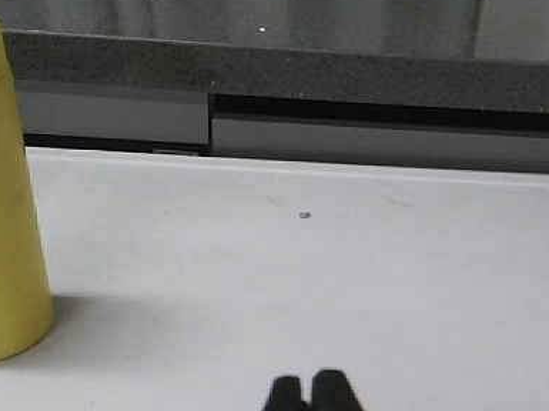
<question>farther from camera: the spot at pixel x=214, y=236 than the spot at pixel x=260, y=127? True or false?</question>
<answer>false</answer>
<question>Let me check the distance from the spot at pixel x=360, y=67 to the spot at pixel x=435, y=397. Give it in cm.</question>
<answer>Straight-line distance, the spot at pixel x=360, y=67 to the spot at pixel x=435, y=397: 28.1 cm.</answer>
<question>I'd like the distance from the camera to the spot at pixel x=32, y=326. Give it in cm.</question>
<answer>Judging by eye, the spot at pixel x=32, y=326 is 37.0 cm from the camera.</answer>
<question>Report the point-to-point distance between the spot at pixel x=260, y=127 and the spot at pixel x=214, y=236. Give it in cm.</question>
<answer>In the real scene, the spot at pixel x=260, y=127 and the spot at pixel x=214, y=236 are separated by 14.3 cm, point to point.</answer>
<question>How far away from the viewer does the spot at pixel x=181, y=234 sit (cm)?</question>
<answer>The image puts the spot at pixel x=181, y=234 at a depth of 48.4 cm.</answer>
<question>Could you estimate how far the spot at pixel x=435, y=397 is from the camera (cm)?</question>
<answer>The spot at pixel x=435, y=397 appears at a camera distance of 34.9 cm.</answer>
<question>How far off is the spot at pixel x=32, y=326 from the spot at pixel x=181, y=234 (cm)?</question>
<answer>Straight-line distance, the spot at pixel x=181, y=234 to the spot at pixel x=32, y=326: 13.7 cm.</answer>
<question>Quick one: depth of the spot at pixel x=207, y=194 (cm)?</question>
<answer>The depth of the spot at pixel x=207, y=194 is 53.7 cm.</answer>
